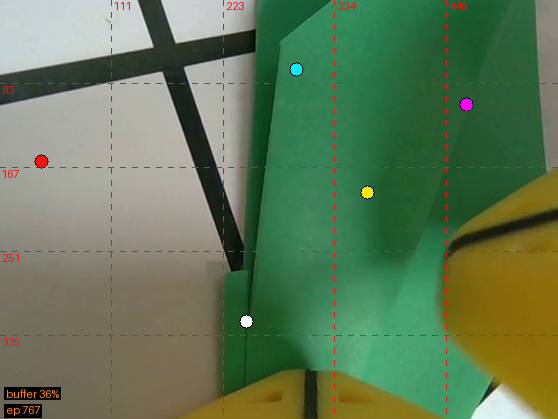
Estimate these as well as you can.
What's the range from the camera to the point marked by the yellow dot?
9.6 cm
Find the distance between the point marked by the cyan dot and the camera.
9.1 cm
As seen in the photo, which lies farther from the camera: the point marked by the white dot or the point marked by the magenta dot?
the point marked by the magenta dot
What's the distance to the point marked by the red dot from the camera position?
7.3 cm
